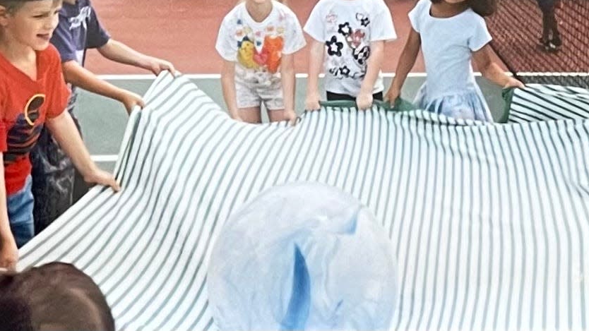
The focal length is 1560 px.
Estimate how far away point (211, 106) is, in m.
5.451
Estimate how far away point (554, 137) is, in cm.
543.4
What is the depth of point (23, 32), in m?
4.655
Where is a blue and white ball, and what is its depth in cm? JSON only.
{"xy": [303, 263], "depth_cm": 411.0}
